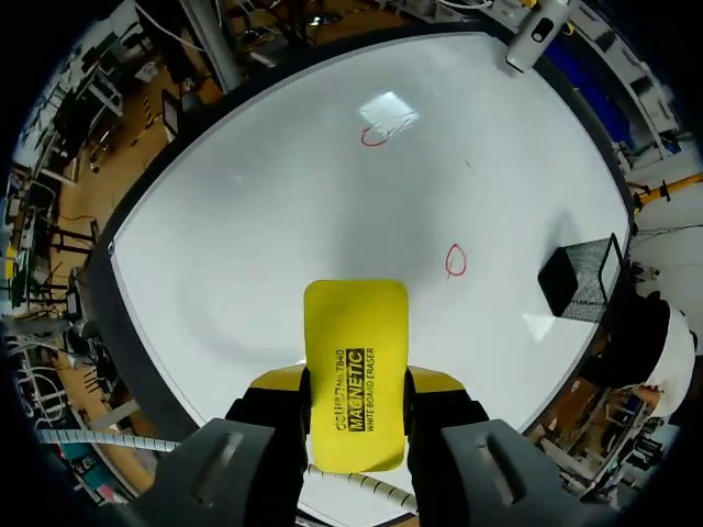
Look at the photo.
Operator: For pixel (189, 373) and pixel (337, 414), whose distance to the camera is larger?
Robot: pixel (189, 373)
Operator: Tell me the distance from the viewpoint to pixel (309, 230).
Robot: around 21.0 centimeters
Operator: How long would a straight line from pixel (189, 373) to pixel (309, 230) be?
Robot: around 21.5 centimeters
